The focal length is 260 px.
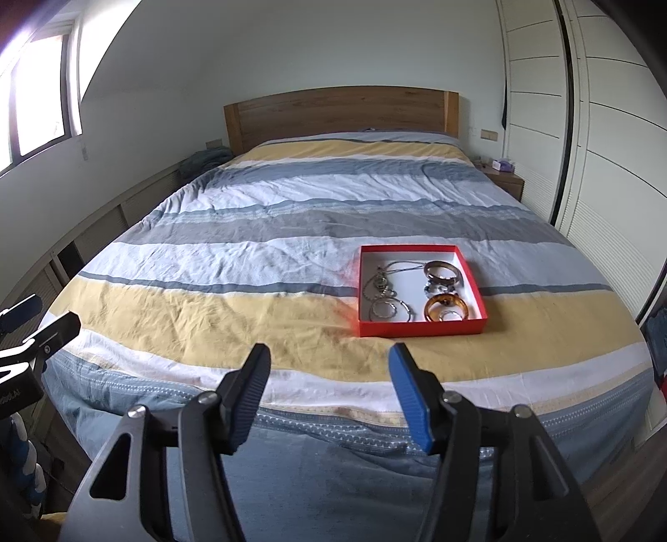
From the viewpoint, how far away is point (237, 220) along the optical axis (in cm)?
76.5

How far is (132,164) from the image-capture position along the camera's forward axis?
1.247 meters

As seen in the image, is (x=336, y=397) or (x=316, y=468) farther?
(x=336, y=397)

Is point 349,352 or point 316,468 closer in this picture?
point 316,468

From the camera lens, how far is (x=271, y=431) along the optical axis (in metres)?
0.240

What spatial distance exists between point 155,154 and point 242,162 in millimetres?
808

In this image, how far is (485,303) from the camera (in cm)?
40.0

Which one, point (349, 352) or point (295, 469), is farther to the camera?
point (349, 352)

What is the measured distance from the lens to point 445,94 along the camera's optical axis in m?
1.407

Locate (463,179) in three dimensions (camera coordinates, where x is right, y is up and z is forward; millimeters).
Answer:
(635, 484, 1032)

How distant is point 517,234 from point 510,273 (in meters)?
0.233

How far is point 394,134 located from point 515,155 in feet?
3.459

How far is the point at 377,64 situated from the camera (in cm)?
137.4

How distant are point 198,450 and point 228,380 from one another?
35mm

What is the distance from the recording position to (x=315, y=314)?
0.412 m

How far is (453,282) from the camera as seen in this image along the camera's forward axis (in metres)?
0.443

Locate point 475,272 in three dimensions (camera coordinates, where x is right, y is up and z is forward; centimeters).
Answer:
(30.0, 1.6, 46.8)

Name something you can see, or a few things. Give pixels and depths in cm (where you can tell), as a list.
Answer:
- brown bangle [443,270]
- chain necklace [386,279]
- nightstand [507,179]: 146.3 cm
- shallow red box [421,326]: 35.5 cm
- amber bangle [446,311]
